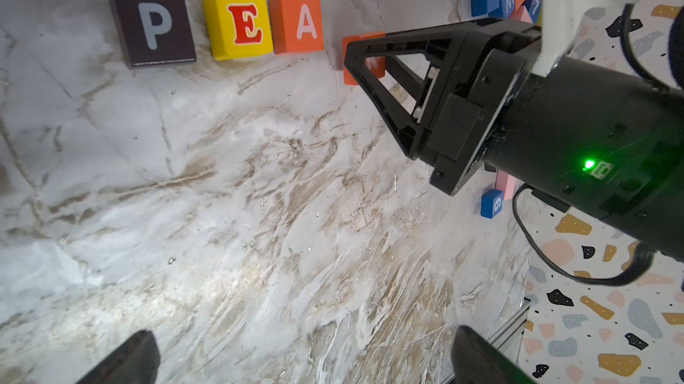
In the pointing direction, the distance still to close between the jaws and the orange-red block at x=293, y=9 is 130mm.
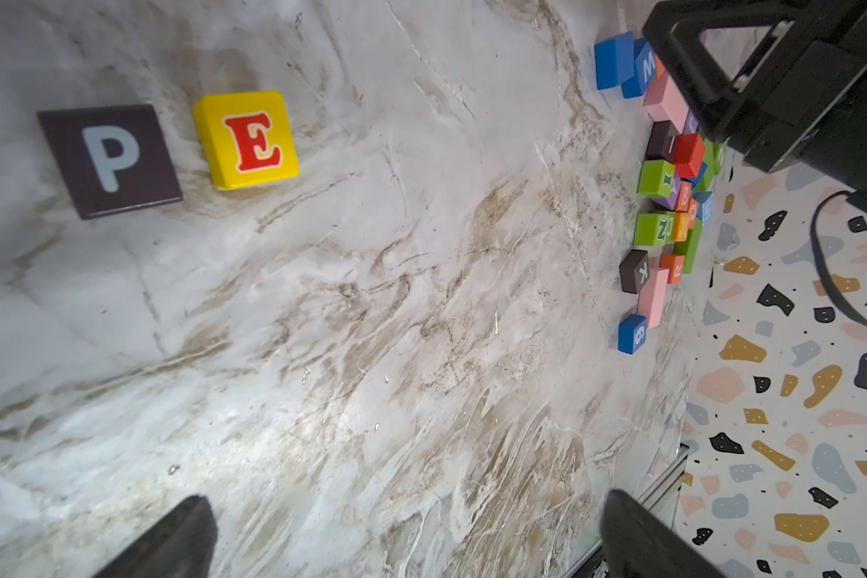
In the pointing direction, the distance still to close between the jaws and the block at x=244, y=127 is 84mm.
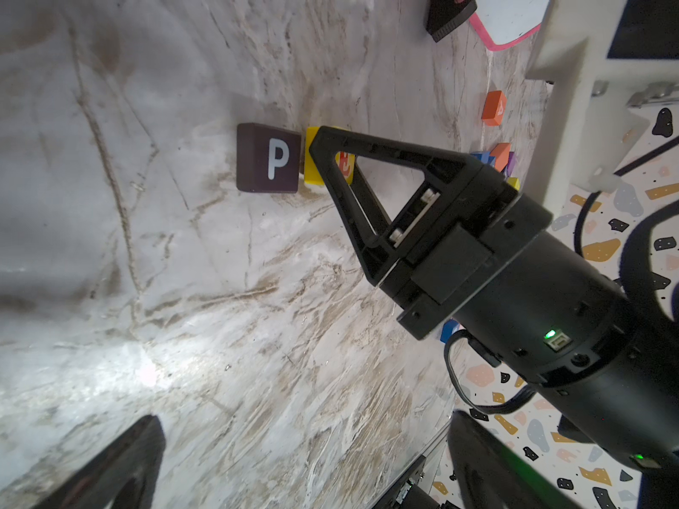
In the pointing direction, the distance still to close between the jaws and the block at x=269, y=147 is 84mm.
